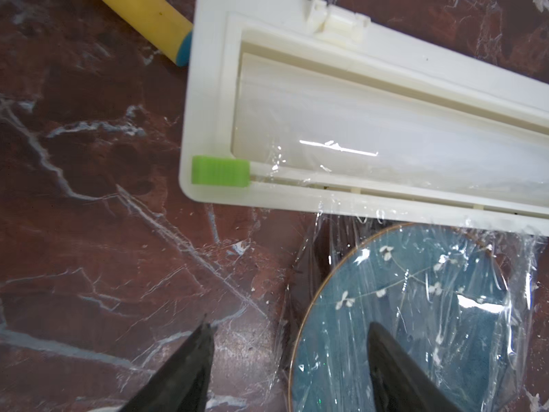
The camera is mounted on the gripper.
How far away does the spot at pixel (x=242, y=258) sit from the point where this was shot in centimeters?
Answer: 18.0
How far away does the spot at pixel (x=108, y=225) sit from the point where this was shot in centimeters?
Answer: 16.3
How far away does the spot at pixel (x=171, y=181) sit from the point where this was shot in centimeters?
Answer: 16.9
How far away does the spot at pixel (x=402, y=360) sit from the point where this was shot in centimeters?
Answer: 7.0
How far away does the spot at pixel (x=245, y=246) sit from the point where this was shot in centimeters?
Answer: 18.0
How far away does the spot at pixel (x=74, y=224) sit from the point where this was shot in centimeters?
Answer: 15.9
